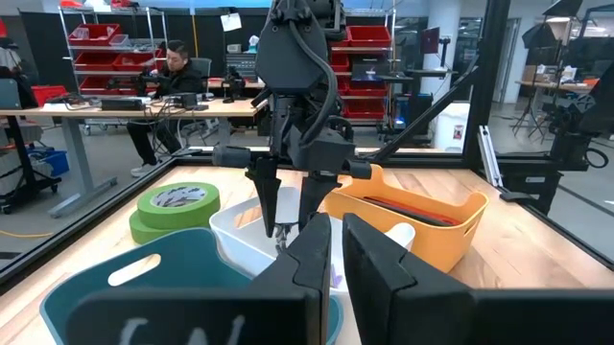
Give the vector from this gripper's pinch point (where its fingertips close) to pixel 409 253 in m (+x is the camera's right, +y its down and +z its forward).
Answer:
(0.014, 0.000, -0.035)

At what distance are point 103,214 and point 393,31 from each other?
13.156 ft

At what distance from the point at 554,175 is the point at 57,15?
5.704m

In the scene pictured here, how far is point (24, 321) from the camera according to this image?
1.012 ft

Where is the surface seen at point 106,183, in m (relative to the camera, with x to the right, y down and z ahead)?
(-1.835, 0.073, 2.787)

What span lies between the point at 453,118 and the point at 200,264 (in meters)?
3.701

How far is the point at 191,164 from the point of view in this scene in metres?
0.779

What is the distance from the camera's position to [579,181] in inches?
114.30

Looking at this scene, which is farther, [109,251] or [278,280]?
[109,251]

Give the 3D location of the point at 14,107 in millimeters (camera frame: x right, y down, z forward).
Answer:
(-1939, -445, 2022)

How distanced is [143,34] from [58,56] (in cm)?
121.0

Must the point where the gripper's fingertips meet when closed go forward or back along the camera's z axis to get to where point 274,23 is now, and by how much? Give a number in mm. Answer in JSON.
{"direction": "forward", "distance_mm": 151}

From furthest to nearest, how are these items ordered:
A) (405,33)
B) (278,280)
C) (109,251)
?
(405,33) > (109,251) > (278,280)

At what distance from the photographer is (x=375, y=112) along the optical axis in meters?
4.079

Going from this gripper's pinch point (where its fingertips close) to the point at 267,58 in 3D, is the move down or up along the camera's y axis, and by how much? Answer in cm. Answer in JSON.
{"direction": "up", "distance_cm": 11.8}

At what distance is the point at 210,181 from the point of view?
0.677 m

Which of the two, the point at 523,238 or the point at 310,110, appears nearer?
the point at 310,110

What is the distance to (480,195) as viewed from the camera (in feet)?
1.331

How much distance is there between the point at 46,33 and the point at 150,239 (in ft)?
17.999

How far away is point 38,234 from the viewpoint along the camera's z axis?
2073 mm

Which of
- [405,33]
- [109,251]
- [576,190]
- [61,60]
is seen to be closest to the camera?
[109,251]

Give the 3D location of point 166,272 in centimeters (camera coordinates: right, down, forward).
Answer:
(-14.4, 9.8, 31.1)

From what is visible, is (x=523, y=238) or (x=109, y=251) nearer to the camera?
(x=109, y=251)

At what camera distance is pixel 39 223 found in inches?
86.93

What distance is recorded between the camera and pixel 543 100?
13.126 feet

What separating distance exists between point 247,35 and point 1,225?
12.288 ft

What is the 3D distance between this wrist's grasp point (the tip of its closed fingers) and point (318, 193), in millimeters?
247
